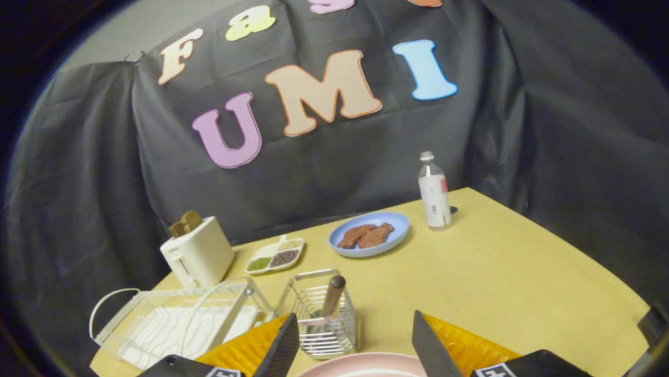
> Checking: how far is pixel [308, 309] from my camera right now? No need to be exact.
32 centimeters.
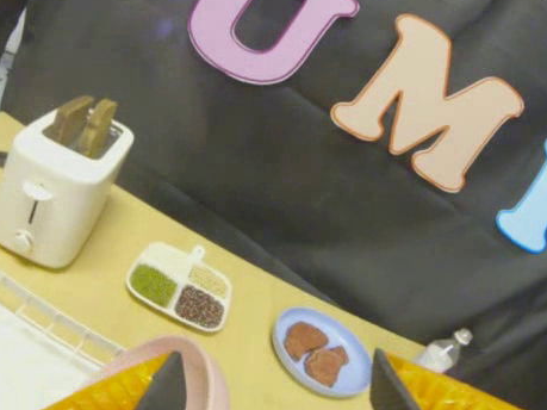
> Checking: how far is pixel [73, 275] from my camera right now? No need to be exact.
50 centimeters.
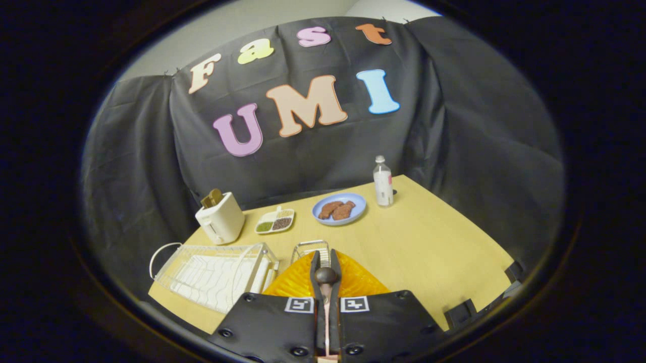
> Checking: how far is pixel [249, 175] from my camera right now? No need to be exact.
89 centimeters.
